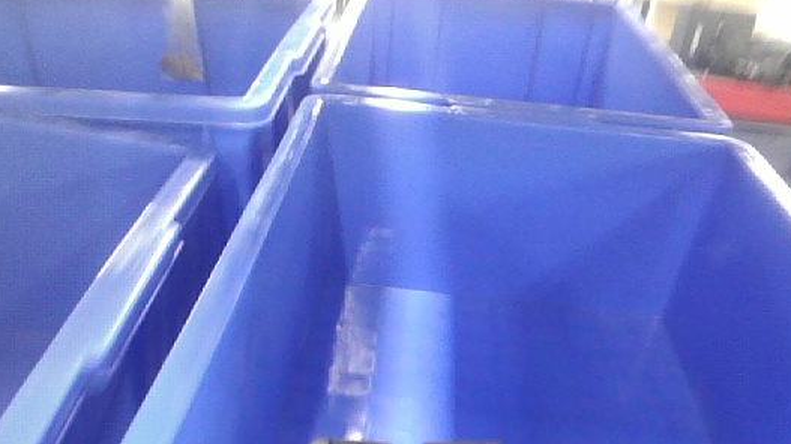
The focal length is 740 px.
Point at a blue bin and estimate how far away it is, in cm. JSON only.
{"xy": [574, 56], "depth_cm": 97.6}
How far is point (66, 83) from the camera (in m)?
0.796
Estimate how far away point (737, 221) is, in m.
0.542
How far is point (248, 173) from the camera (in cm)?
50.1
